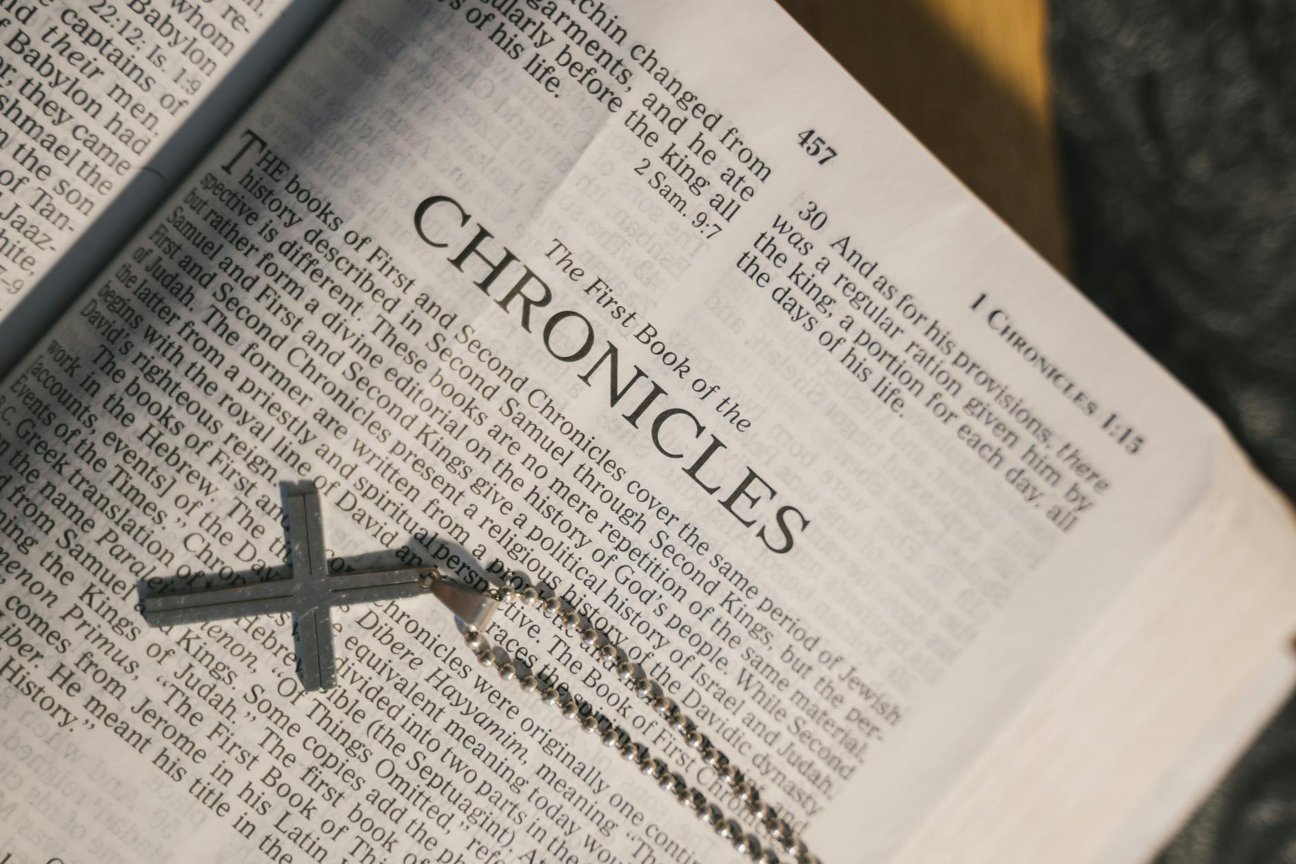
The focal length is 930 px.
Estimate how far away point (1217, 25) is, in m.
0.139
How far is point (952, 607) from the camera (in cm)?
12.8
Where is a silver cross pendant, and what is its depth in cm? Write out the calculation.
Pixel: (315, 591)
Opposite edges: (144, 600), (489, 594)
Span in the image = sqrt((489 - 144)^2 + (600 - 594)^2) = 345 px
Actual span: about 4.6 cm
Distance = focal length * actual span / span in the image = 930 * 4.6 / 345 = 12.4 cm
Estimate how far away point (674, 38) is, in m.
0.126
